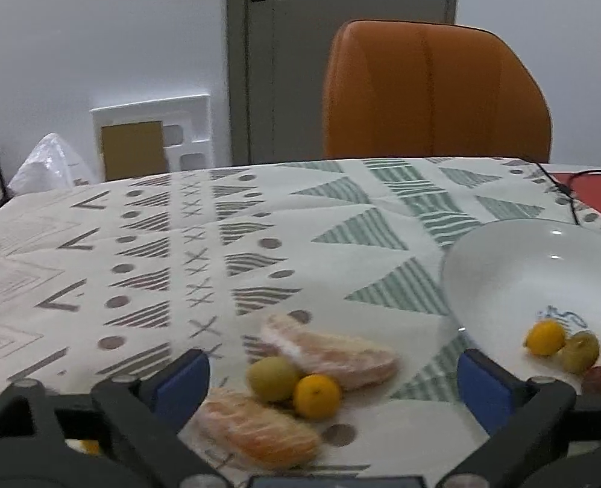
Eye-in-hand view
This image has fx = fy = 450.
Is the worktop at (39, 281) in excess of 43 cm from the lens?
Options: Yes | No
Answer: No
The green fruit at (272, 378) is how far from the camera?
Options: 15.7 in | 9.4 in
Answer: 9.4 in
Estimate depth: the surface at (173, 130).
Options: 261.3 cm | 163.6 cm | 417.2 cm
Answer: 163.6 cm
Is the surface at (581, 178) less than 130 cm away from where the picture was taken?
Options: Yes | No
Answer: Yes
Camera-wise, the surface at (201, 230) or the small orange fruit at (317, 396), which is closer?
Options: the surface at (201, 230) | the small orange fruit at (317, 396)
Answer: the small orange fruit at (317, 396)
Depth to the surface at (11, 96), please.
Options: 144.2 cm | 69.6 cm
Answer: 144.2 cm
